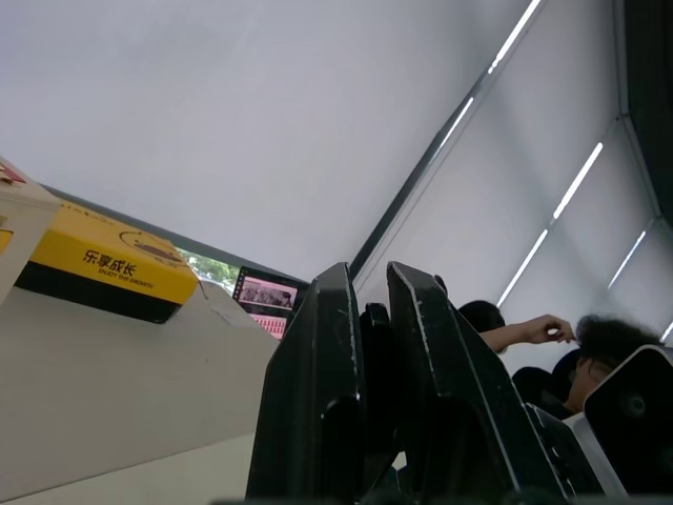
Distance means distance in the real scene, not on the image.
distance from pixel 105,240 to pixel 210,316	10 inches
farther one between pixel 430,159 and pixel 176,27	Pixel 430,159
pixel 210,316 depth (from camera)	27 inches
